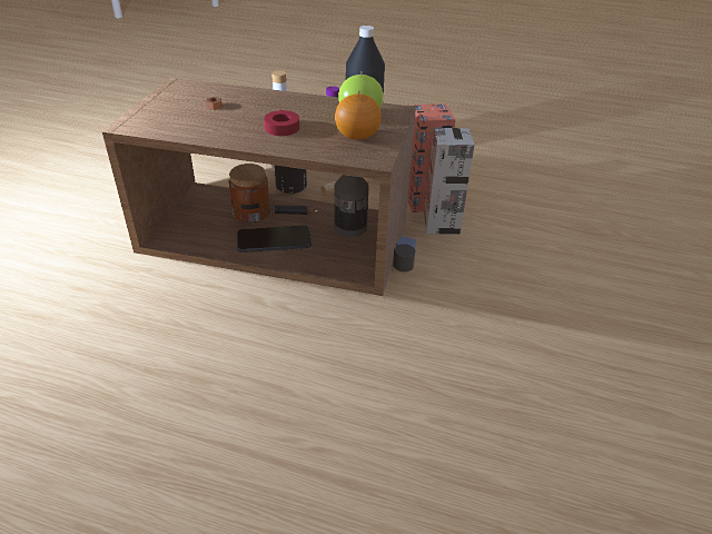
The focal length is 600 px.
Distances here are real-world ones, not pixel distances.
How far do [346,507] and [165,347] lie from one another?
40.6cm

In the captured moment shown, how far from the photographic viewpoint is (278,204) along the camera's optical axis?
129.5 cm

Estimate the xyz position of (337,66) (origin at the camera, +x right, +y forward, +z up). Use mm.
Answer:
(-61, 1963, 652)

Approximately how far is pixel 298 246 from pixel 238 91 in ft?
1.043

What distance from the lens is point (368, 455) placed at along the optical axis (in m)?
0.840

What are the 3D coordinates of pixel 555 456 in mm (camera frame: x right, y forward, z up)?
(278, 846, -265)

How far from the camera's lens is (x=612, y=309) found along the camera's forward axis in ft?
3.559

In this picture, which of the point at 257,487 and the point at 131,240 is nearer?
the point at 257,487

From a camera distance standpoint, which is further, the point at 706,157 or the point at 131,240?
the point at 706,157

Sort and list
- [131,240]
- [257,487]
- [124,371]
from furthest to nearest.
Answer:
[131,240]
[124,371]
[257,487]

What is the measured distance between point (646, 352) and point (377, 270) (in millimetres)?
468

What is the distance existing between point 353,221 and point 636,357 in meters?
0.557

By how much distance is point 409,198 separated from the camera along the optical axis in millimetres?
1320

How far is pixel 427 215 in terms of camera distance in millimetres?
1239

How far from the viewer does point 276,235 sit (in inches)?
46.99

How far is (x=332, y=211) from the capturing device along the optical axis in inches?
50.27

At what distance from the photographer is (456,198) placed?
47.12 inches
